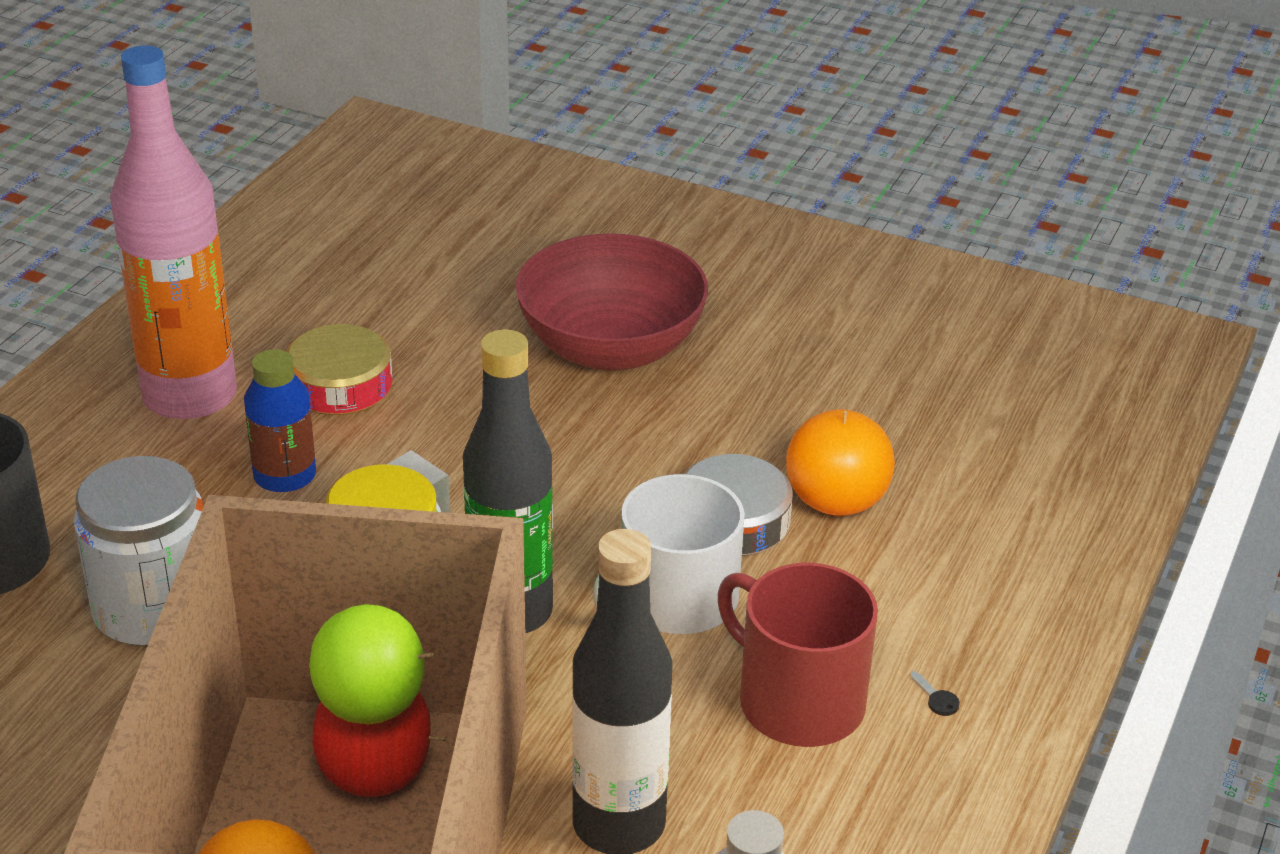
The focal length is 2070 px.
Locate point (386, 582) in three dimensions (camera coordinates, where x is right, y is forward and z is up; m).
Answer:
(-0.162, 1.320, -0.099)

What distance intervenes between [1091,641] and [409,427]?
55.4 cm

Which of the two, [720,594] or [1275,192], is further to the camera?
[1275,192]

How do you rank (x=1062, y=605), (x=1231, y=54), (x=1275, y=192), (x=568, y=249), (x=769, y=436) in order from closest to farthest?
(x=1062, y=605)
(x=769, y=436)
(x=568, y=249)
(x=1275, y=192)
(x=1231, y=54)

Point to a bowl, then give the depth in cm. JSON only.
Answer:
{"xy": [611, 299], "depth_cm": 176.7}

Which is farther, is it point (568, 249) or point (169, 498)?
point (568, 249)

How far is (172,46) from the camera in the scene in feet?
12.070

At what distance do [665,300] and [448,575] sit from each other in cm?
50.5

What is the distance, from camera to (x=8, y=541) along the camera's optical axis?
4.775 feet

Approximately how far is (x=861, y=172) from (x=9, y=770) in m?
2.272

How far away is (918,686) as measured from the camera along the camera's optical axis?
4.664 feet

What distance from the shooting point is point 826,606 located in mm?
1405

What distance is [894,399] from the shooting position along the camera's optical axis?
1.682 metres

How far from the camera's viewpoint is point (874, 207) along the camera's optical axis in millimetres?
3297

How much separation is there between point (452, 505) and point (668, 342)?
22.9 cm

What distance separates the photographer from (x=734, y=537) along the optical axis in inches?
56.18

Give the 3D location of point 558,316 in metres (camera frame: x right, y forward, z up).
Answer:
(-0.069, 1.744, 0.093)

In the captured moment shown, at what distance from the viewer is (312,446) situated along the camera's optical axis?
1572 millimetres
